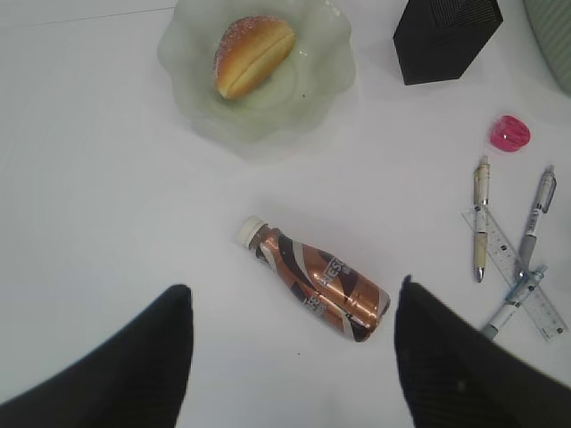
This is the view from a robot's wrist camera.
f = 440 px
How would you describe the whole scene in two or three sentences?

Various objects are spread over a white surface, with a brown bottle near the middle and a bread roll in a pale greenish bowl at the top. On the right are a black box-like object, a small pink item, and three pens by a transparent ruler. Two dark, blurry gripper fingers reach in from the bottom.

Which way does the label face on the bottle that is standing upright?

The bottle isn't standing upright; it is lying on its side.

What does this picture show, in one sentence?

It shows a white surface with a brown bottle, a pale bowl holding a bread roll, and some pens with a clear ruler, seen from above with dark gripper fingers at the bottom edge.

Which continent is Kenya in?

Kenya is in Africa.

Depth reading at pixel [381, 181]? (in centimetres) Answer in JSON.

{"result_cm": 50.9}

